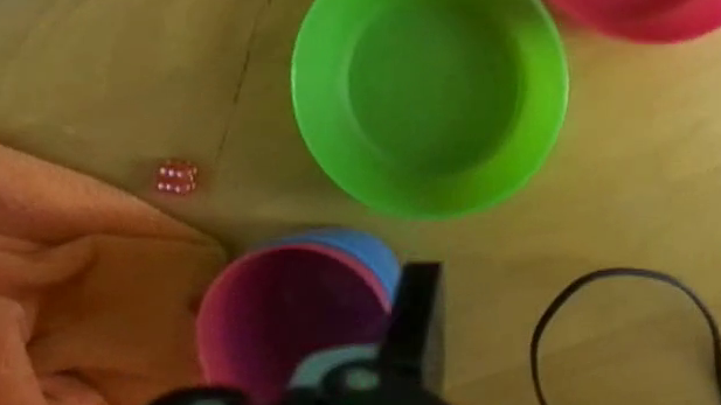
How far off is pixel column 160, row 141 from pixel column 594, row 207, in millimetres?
215

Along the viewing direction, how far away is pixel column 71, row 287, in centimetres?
43.0

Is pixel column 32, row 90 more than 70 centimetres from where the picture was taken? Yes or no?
no

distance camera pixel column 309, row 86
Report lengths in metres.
0.391

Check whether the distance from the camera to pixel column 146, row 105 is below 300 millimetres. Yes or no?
no

